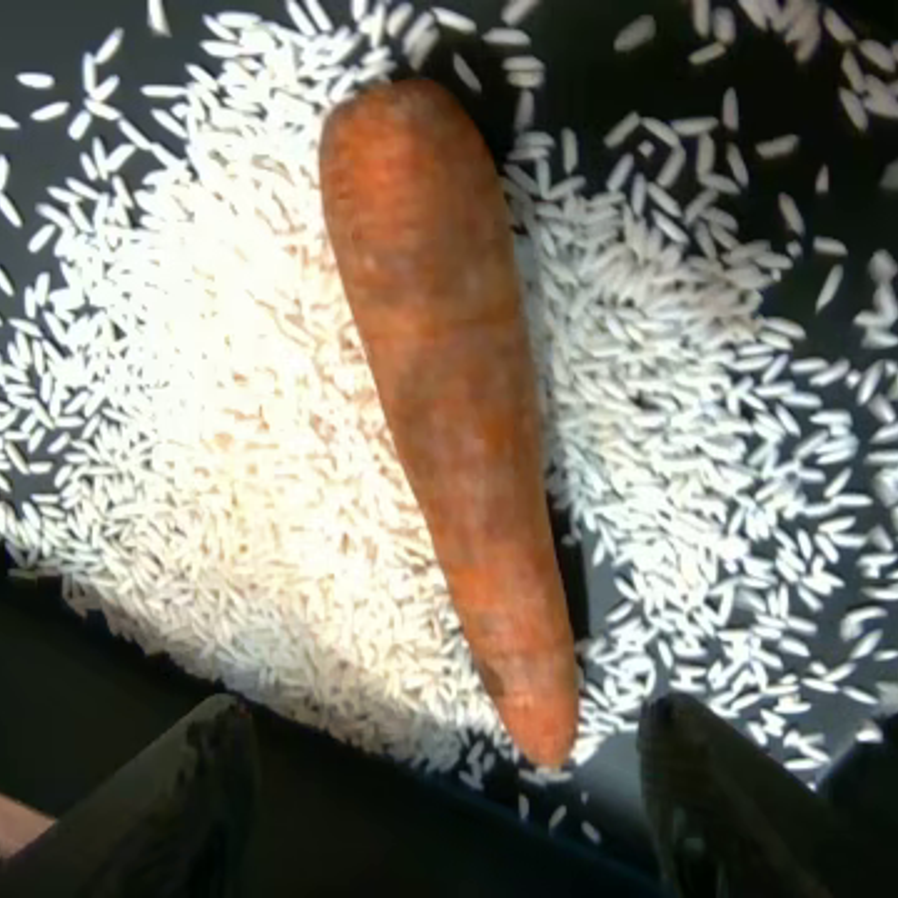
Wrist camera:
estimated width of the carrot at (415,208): 2 centimeters
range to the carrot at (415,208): 11 centimeters
